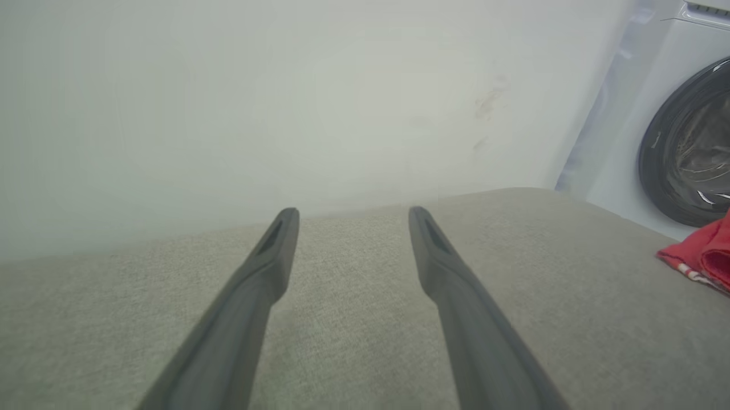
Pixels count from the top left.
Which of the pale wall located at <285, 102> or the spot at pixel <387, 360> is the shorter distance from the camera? The spot at pixel <387, 360>.
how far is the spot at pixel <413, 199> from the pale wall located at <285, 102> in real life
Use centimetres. Approx. 33.9 cm.
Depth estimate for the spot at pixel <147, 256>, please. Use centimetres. Approx. 20.3 cm.
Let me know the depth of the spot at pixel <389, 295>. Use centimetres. Approx. 18.6 cm.
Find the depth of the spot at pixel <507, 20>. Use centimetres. Approx. 50.1 cm.
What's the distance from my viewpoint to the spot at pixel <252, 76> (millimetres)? Approx. 362 mm.
